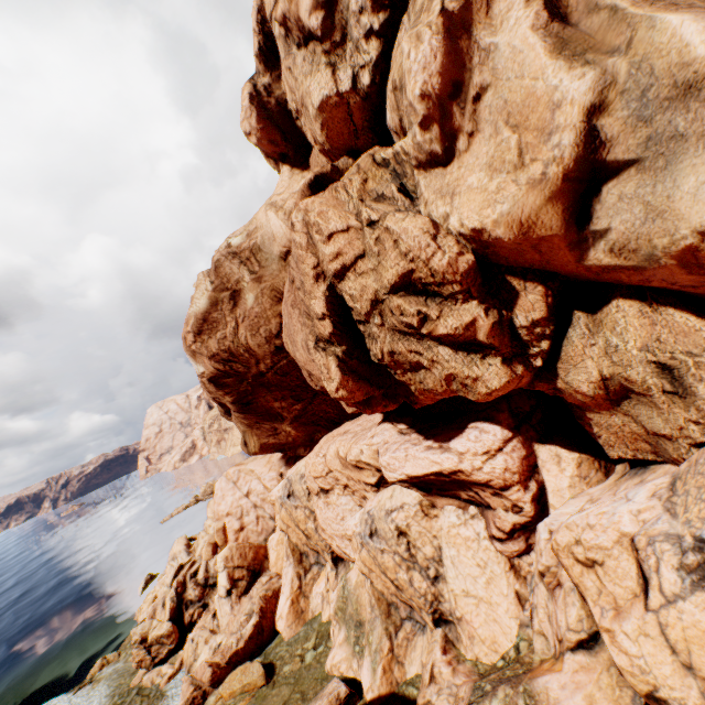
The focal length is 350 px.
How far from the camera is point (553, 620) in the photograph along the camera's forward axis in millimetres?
9742

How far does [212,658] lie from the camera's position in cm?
2336

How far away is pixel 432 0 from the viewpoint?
7367 mm

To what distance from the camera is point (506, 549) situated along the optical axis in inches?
554

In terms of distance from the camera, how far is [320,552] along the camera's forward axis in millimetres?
25969

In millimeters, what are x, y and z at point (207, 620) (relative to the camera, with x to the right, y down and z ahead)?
(-11474, 21247, 27922)

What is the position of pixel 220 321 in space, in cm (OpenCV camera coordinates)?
(-819, -195, 2194)

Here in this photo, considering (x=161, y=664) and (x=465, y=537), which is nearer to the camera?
(x=465, y=537)

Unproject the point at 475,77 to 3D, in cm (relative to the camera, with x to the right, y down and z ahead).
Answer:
(252, -564, 723)

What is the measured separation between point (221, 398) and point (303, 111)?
17.9 metres

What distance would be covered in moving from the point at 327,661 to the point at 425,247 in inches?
898

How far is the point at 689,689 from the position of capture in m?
6.10

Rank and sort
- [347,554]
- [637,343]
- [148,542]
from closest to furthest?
1. [637,343]
2. [347,554]
3. [148,542]

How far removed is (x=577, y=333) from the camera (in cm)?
895

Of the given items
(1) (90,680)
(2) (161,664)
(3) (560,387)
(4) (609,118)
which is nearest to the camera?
(4) (609,118)

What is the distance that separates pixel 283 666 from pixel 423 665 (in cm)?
1050

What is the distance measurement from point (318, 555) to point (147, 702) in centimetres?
1429

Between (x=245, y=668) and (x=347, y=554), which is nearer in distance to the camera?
(x=347, y=554)

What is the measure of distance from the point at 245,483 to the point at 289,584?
1079cm

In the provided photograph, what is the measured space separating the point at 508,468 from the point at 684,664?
668 centimetres

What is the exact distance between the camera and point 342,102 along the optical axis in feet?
40.3

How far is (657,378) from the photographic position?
7852mm

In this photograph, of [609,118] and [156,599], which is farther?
[156,599]
